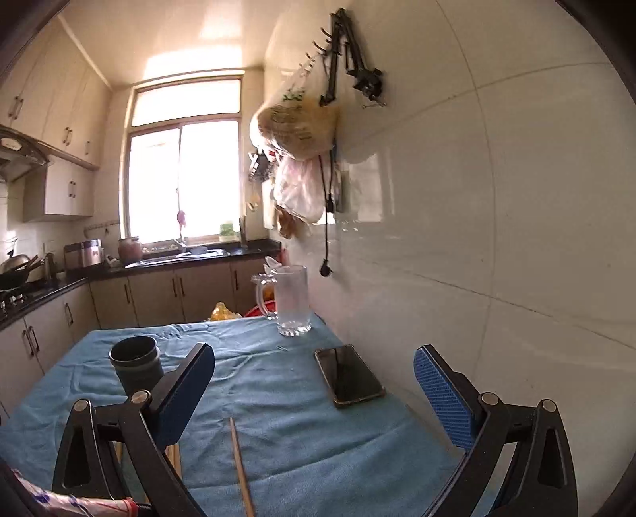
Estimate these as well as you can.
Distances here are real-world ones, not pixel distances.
Measured point to point, the point at (219, 263) and the point at (132, 127) are 1.77 metres apart.
Measured point to point, the point at (210, 325) and the point at (131, 343) are 0.31 metres apart.
Measured point to point, the point at (119, 193) and the point at (233, 130) are 1.20 metres apart.
Looking at the point at (119, 193) and the point at (210, 325), the camera sits closer to the point at (210, 325).
The point at (219, 263) appears at a camera distance of 1.48 metres.
Between the point at (132, 127) and the point at (131, 343), the nearer to the camera turns out to be the point at (131, 343).
From the camera's viewpoint, the farther of the point at (233, 130) and the point at (181, 391) is the point at (233, 130).
